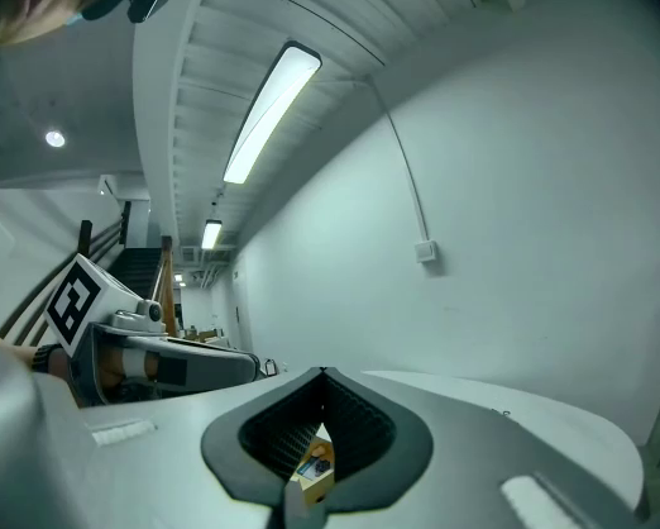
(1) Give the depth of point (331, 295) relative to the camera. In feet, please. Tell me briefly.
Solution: Estimated at 4.4 ft.
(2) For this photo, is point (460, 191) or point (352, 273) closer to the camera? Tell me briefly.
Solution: Point (460, 191).
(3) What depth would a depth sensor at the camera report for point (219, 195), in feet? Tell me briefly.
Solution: About 7.1 ft from the camera.
